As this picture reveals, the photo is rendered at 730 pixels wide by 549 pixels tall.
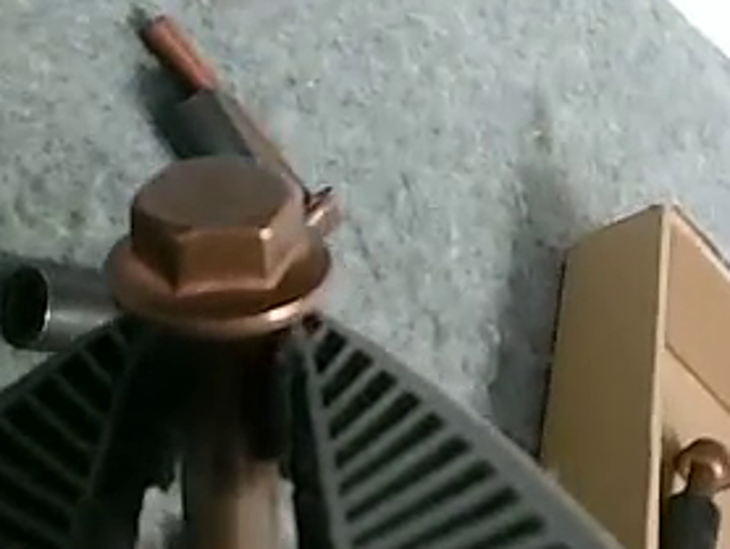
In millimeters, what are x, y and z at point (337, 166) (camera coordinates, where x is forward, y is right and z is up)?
(342, -8, 31)

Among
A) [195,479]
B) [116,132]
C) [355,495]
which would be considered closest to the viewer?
[355,495]

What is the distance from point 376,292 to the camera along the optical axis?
1.108ft

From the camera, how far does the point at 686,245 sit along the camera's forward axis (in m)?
0.42

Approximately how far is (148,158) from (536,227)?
174 millimetres

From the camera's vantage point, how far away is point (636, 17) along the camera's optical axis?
21.72 inches

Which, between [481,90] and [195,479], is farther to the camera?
[481,90]

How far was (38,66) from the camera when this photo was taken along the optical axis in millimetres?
268

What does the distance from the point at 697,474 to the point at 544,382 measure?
2.93 inches

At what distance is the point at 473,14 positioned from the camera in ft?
1.43

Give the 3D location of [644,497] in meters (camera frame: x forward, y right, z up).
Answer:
(0.335, 0.074, -0.059)

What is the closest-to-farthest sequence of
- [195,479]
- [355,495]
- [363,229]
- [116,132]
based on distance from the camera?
[355,495], [195,479], [116,132], [363,229]

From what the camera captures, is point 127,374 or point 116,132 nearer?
point 127,374

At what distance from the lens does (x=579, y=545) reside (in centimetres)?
8.8

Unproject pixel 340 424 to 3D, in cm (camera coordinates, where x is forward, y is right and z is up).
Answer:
(10.1, -0.2, -1.2)

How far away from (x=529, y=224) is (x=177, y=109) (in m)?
0.17

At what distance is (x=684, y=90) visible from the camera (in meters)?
0.56

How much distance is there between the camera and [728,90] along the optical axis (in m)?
0.61

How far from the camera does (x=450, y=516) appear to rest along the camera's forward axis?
0.09 metres

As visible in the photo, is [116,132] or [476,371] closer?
[116,132]

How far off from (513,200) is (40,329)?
8.50 inches
